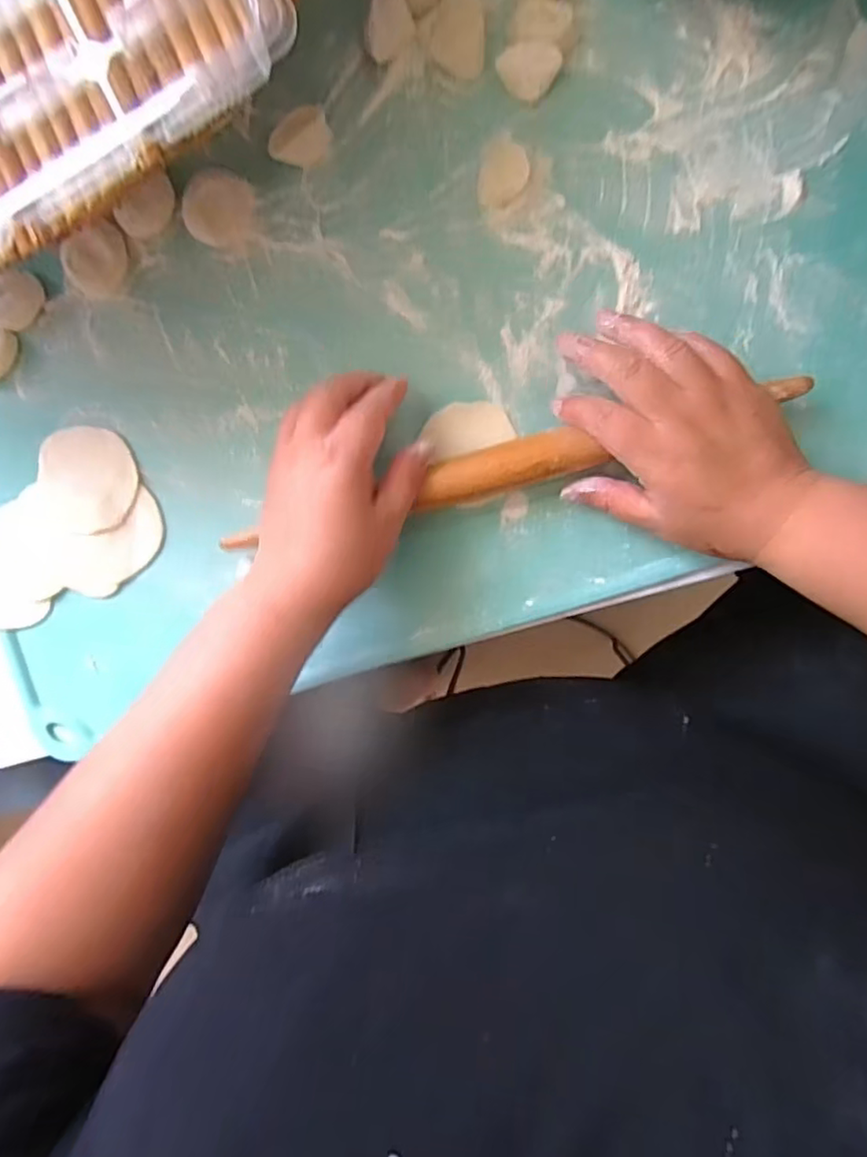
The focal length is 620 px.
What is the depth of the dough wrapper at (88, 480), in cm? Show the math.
Endpoints: (88, 426), (88, 535)
Actual size: about 6.8 cm
Size in the image = 535 - 426 = 109 px
Distance = focal length * actual size / size in the image = 620 * 6.8 / 109 = 38.7 cm
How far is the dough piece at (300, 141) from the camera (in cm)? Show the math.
Endpoints: (269, 137), (332, 137)
Actual size: about 3.6 cm
Size in the image = 332 - 269 = 63 px
Distance = focal length * actual size / size in the image = 620 * 3.6 / 63 = 35.4 cm
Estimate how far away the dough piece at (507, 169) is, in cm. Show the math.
Endpoints: (504, 138), (504, 209)
Actual size: about 3.9 cm
Size in the image = 209 - 138 = 71 px
Distance = focal length * actual size / size in the image = 620 * 3.9 / 71 = 34.1 cm
